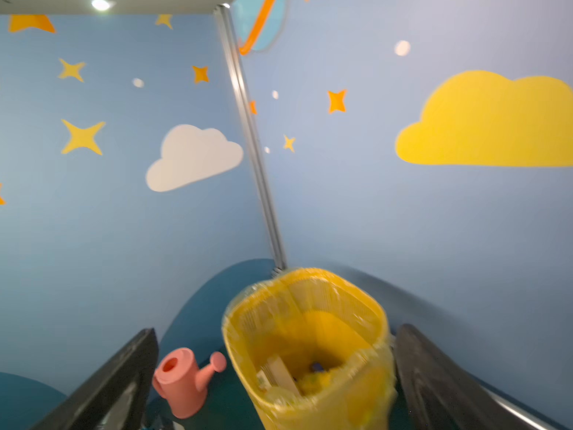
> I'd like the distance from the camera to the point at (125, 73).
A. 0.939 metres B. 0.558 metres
B. 0.558 metres
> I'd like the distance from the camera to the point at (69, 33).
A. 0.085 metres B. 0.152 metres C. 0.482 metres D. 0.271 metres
C. 0.482 metres
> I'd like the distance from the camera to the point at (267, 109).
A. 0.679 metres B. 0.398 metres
A. 0.679 metres
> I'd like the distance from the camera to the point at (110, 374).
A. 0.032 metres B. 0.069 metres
B. 0.069 metres
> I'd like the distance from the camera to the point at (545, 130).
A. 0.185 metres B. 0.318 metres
B. 0.318 metres
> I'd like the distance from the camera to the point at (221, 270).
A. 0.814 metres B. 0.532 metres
A. 0.814 metres
